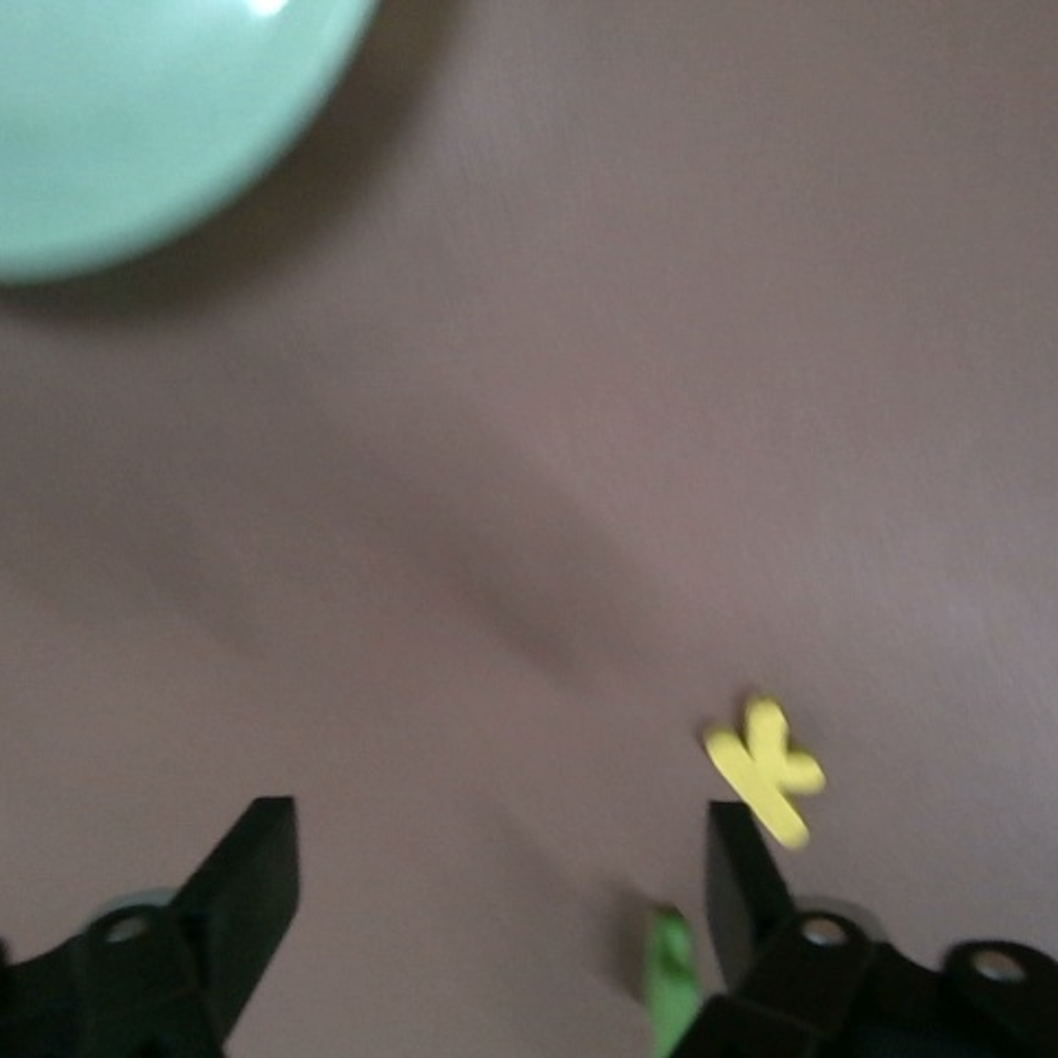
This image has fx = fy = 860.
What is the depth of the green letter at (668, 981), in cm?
21.9
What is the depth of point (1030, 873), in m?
0.220
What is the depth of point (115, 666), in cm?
23.1
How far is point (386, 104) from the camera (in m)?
0.202
